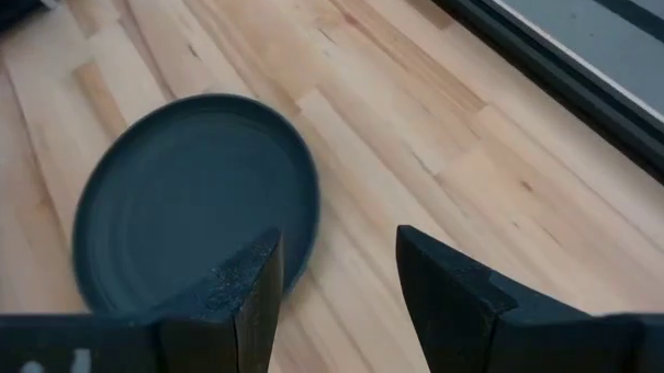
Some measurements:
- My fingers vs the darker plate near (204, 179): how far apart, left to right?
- Left: 9.8 centimeters
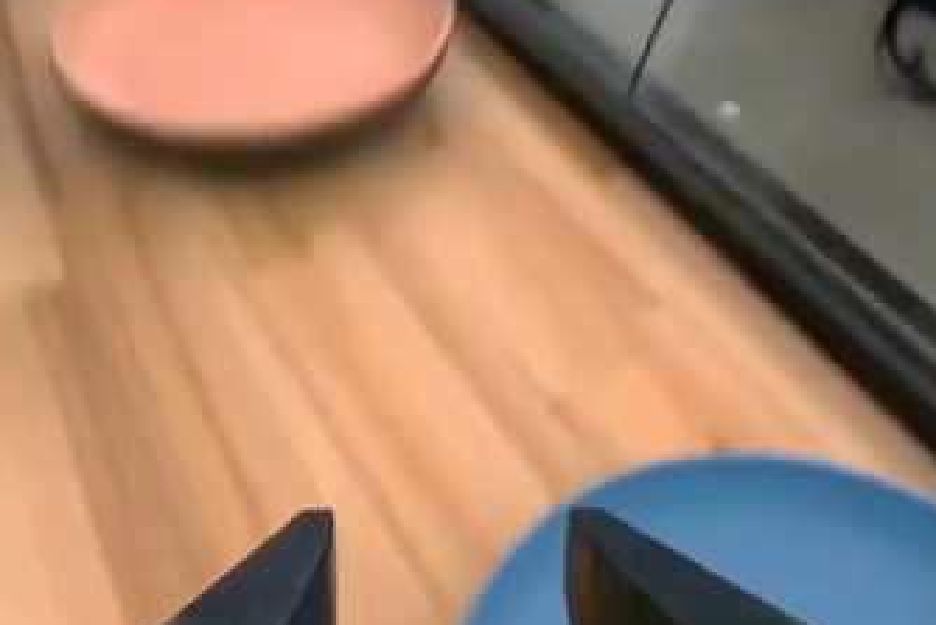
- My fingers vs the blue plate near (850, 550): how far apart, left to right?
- Right: 13.7 centimeters
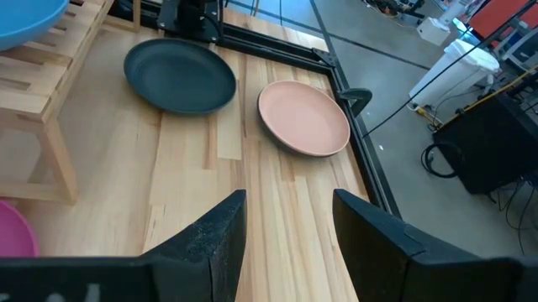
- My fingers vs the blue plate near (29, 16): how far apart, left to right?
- Left: 21.8 centimeters
